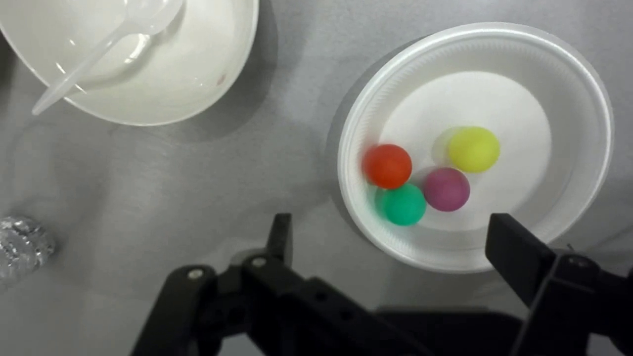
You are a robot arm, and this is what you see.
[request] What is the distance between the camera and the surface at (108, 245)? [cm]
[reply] 39.8 cm
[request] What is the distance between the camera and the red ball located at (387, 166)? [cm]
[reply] 29.8 cm
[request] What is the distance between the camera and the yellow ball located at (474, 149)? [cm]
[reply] 30.0 cm
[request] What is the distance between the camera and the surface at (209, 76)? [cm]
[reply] 29.0 cm
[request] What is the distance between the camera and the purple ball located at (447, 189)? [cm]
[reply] 30.8 cm
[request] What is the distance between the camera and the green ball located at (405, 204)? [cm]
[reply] 31.6 cm
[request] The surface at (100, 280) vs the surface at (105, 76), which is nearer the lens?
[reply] The surface at (105, 76)
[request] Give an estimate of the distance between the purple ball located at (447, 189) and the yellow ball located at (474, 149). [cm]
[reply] 3.9 cm
